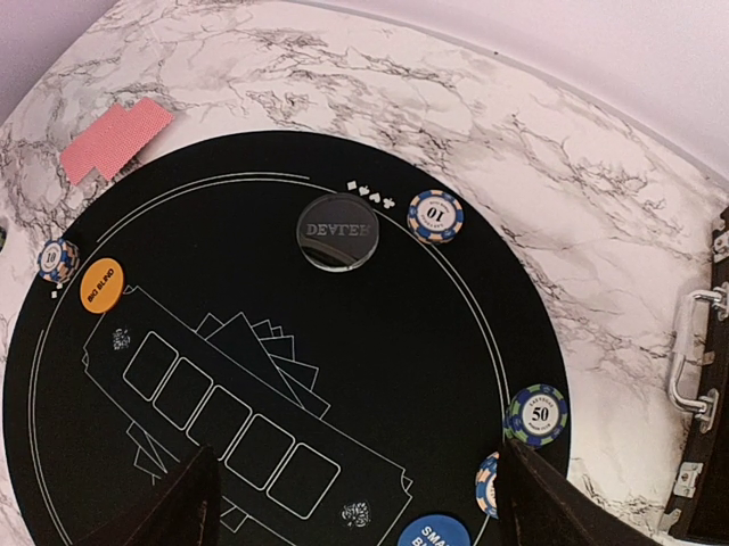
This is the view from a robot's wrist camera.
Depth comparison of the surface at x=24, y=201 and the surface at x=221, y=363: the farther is the surface at x=24, y=201.
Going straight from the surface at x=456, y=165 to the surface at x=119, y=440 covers 34.8 centimetres.
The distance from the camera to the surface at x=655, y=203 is 28.9 centimetres.
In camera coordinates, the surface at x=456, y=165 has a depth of 30.9 centimetres.
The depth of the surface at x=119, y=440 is 24.5 centimetres.
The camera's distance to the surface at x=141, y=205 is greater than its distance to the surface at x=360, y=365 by 5.5 centimetres.
